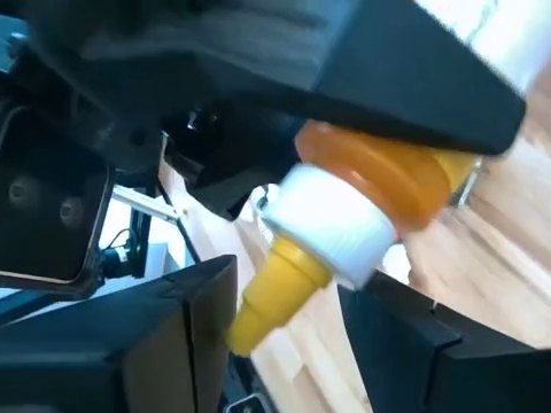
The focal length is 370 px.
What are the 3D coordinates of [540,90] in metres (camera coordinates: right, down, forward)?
(0.124, -0.055, 0.179)

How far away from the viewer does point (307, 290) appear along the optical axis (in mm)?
74

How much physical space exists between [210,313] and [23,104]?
2.86 inches

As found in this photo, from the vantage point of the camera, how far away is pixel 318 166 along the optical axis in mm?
72

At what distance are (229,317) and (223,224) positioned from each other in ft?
1.269

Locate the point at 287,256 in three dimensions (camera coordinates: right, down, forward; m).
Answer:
(0.002, 0.010, 0.072)

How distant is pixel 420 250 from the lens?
0.793 ft

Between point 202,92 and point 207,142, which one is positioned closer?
point 202,92

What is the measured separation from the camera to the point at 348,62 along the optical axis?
6.2 cm

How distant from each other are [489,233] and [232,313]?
0.169 metres

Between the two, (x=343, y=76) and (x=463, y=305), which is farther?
(x=463, y=305)

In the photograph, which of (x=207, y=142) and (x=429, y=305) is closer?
(x=429, y=305)

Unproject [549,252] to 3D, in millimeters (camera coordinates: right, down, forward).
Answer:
(131, 22, 184)

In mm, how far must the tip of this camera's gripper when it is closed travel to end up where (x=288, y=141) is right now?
40

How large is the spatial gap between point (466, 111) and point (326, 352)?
0.302m

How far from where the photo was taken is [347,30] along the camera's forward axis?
0.062 m

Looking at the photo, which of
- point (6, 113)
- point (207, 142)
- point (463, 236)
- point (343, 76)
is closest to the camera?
point (343, 76)

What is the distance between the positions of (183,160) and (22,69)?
0.056m

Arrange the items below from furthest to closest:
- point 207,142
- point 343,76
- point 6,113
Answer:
point 207,142 → point 6,113 → point 343,76

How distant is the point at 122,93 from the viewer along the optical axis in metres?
0.072

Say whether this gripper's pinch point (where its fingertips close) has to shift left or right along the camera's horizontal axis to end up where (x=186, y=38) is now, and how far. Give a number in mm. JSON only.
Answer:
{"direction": "left", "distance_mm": 20}

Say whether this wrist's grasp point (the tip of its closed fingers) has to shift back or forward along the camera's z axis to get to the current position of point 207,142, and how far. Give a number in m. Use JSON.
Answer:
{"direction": "forward", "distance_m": 0.020}

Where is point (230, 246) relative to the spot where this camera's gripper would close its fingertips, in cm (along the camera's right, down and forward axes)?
(-6.2, 3.1, 35.2)

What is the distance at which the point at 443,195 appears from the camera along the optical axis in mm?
70

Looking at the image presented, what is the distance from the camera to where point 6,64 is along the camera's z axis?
8.6cm

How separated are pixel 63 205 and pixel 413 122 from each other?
9.9cm

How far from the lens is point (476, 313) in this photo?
21.5cm
